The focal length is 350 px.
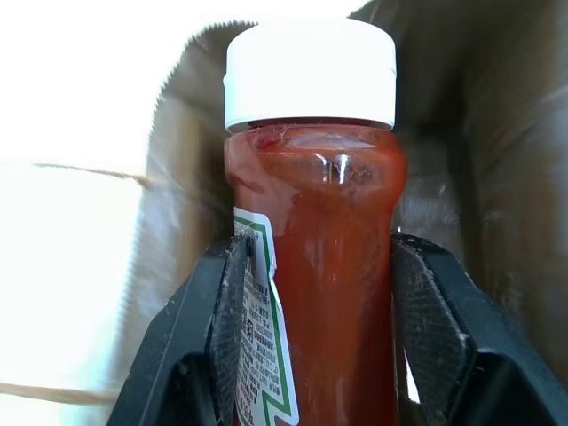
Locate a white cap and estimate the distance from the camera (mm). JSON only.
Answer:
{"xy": [311, 74], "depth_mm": 80}

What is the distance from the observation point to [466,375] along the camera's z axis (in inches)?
2.34

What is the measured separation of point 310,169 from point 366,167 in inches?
0.51

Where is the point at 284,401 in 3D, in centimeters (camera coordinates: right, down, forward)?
(0.1, 4.8, 8.9)

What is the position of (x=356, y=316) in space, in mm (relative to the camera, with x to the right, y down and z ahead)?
(18, 24, 82)

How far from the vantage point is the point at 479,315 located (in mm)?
61

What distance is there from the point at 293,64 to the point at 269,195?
3.1cm

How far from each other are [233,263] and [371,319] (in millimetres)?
36

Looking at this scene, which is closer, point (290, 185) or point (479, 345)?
point (479, 345)

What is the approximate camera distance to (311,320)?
8.3 centimetres

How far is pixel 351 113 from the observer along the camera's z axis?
8.3cm

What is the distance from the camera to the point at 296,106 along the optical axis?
0.084 meters

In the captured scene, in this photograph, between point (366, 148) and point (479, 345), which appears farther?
point (366, 148)

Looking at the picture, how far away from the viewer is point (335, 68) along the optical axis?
0.079 m

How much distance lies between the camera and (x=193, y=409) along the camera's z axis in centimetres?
6.2

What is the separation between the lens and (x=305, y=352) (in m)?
0.084

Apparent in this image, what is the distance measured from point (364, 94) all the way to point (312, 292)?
4.8 cm
